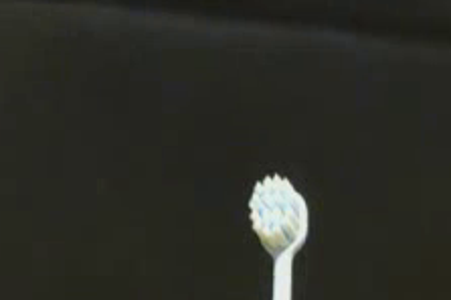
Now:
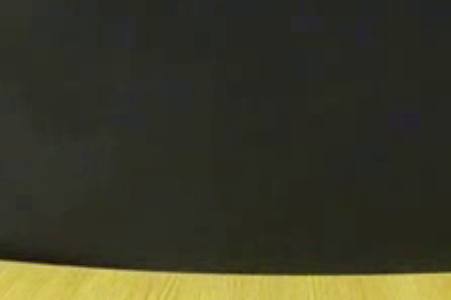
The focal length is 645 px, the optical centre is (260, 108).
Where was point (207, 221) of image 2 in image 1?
out of view
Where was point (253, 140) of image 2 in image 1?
out of view
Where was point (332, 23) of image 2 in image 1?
[93, 125]
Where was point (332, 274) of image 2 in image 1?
out of view
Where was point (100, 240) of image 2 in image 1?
out of view
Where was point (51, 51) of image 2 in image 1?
out of view
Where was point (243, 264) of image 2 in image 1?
out of view
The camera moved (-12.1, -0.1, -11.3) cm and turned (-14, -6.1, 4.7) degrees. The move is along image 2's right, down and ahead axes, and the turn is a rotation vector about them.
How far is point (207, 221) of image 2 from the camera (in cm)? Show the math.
Match in image 1: out of view, so can't triangulate
Estimated depth ≈ 55.3 cm
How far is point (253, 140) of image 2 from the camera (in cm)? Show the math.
Match in image 1: out of view, so can't triangulate
Estimated depth ≈ 53.1 cm
